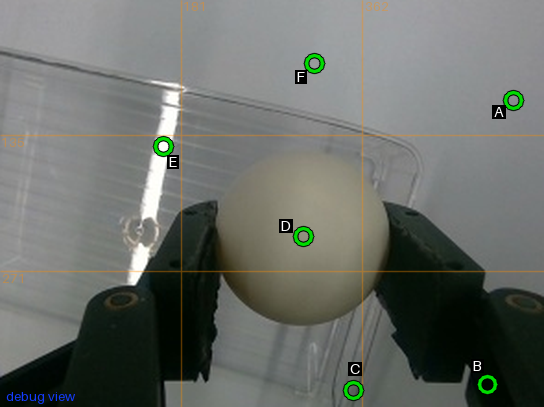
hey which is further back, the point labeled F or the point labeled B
The point labeled F
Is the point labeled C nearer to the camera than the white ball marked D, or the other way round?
The white ball marked D
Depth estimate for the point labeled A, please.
20.8 cm
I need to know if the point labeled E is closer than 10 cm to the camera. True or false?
False
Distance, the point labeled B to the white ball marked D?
4.1 cm
